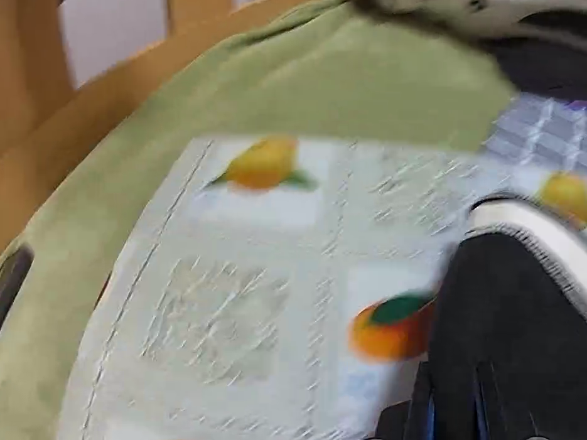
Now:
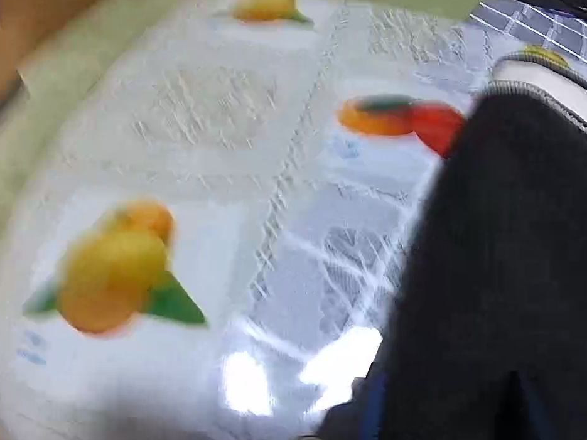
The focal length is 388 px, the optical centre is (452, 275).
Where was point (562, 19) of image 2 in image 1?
[585, 114]
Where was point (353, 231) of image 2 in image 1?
out of view
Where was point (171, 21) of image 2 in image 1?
[171, 184]
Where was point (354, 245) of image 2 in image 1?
out of view
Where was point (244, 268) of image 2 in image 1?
out of view
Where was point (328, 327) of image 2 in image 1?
out of view
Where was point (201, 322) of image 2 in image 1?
out of view
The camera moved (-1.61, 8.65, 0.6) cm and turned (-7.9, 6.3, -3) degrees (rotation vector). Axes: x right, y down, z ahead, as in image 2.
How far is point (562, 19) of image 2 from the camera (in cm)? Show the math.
Same point in image 1: (585, 114)
Lens distortion: too large to triangulate
Estimated depth ≈ 41.9 cm
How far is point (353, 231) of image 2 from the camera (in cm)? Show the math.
Same point in image 1: out of view, so can't triangulate
Estimated depth ≈ 15.4 cm
